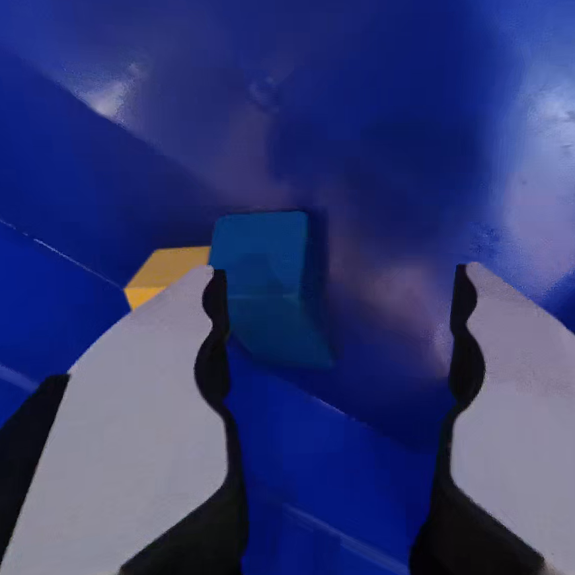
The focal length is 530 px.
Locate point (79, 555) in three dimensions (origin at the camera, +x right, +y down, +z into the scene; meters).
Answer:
(-0.024, 0.032, 0.065)

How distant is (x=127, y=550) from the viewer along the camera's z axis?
6.5 cm

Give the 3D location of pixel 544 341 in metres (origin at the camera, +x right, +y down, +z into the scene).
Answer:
(0.048, 0.010, 0.093)

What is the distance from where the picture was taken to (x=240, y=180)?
167 millimetres

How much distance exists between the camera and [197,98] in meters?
0.156

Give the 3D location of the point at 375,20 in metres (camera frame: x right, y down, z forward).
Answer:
(0.023, -0.067, 0.134)

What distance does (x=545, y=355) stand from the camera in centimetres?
9.0

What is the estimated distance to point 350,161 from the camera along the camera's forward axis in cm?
15.6

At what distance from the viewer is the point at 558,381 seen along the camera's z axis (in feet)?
0.275

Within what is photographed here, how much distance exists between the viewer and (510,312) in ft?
0.335

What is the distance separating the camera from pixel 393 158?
15.2 centimetres

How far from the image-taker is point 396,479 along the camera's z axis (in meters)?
0.205
